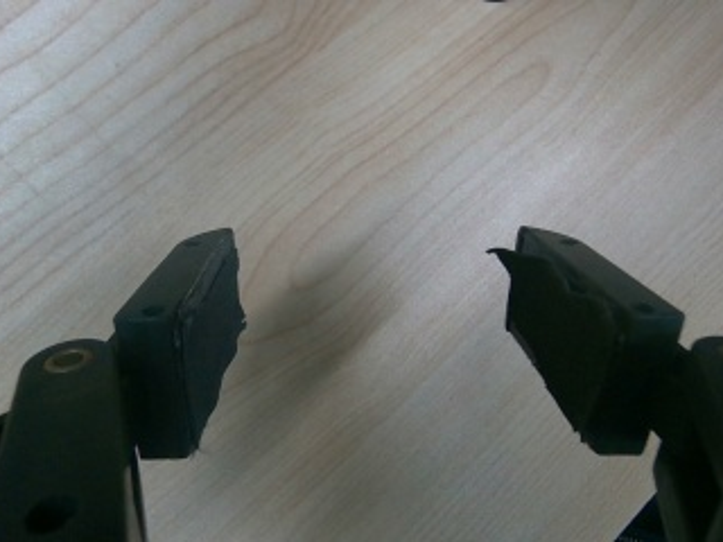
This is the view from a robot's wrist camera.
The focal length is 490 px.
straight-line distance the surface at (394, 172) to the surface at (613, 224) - 7.5 cm
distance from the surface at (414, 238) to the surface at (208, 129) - 6.6 cm
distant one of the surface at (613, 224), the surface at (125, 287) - the surface at (613, 224)
